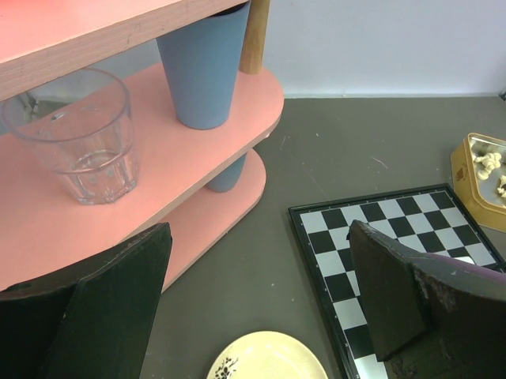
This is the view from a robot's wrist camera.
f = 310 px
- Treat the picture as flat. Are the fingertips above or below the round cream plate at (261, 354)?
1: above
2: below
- 1
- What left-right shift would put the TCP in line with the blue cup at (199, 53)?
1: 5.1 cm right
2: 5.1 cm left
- 2
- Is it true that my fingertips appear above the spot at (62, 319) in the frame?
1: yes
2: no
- 1
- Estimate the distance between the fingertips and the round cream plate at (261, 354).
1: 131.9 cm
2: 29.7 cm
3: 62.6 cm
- 2
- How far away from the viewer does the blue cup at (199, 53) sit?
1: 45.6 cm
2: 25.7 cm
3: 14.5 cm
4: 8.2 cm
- 2
